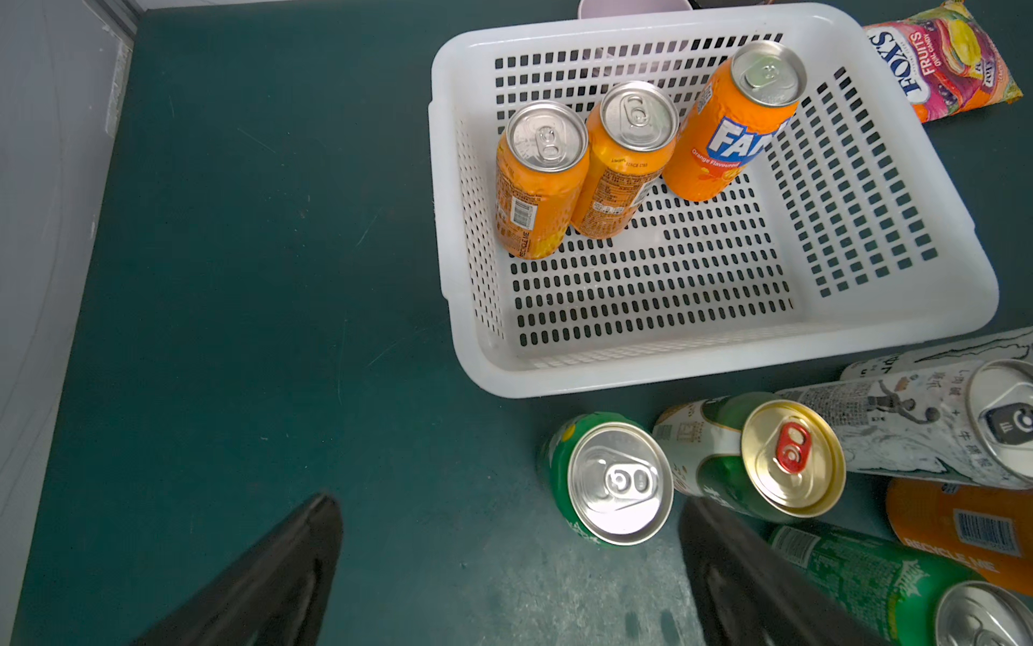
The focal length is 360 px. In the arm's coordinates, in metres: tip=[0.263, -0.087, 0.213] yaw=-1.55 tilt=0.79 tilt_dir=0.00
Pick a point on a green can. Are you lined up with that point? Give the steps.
Green can: at (604, 467)
Going straight down, the gripper lands at: (504, 466)
Error right in the picture ≈ 0.050 m
Error up in the picture ≈ 0.006 m
Picture right, in the arm's axes = (cos(yaw), sin(yaw)) = (cos(-1.55), sin(-1.55)) = (0.021, -1.000)
Picture up, in the arm's axes = (-sin(yaw), cos(yaw)) = (1.000, 0.021)
Move = error right × picture right + error up × picture up = 0.050 × (0.021, -1.000) + 0.006 × (1.000, 0.021) = (0.007, -0.050) m
Target = tip + move = (0.263, -0.087) + (0.007, -0.050) = (0.270, -0.137) m
Distance to move = √(0.007² + (-0.050)²) = 0.050 m
Lined up (within 0.02 m)? 0.050 ≥ 0.02, so no
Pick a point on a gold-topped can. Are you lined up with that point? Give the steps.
Gold-topped can: at (751, 449)
Going straight down, the gripper lands at: (504, 466)
Error right in the picture ≈ 0.129 m
Error up in the picture ≈ 0.013 m
Picture right, in the arm's axes = (cos(yaw), sin(yaw)) = (cos(-1.55), sin(-1.55)) = (0.021, -1.000)
Picture up, in the arm's axes = (-sin(yaw), cos(yaw)) = (1.000, 0.021)
Move = error right × picture right + error up × picture up = 0.129 × (0.021, -1.000) + 0.013 × (1.000, 0.021) = (0.016, -0.129) m
Target = tip + move = (0.263, -0.087) + (0.016, -0.129) = (0.279, -0.216) m
Distance to move = √(0.016² + (-0.129)²) = 0.130 m
Lined up (within 0.02 m)? 0.130 ≥ 0.02, so no
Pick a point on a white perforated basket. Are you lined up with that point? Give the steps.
White perforated basket: at (830, 259)
Going straight down, the gripper lands at: (504, 466)
Error right in the picture ≈ 0.278 m
Error up in the picture ≈ 0.155 m
Picture right, in the arm's axes = (cos(yaw), sin(yaw)) = (cos(-1.55), sin(-1.55)) = (0.021, -1.000)
Picture up, in the arm's axes = (-sin(yaw), cos(yaw)) = (1.000, 0.021)
Move = error right × picture right + error up × picture up = 0.278 × (0.021, -1.000) + 0.155 × (1.000, 0.021) = (0.161, -0.275) m
Target = tip + move = (0.263, -0.087) + (0.161, -0.275) = (0.424, -0.362) m
Distance to move = √(0.161² + (-0.275)²) = 0.319 m
Lined up (within 0.02 m)? 0.319 ≥ 0.02, so no
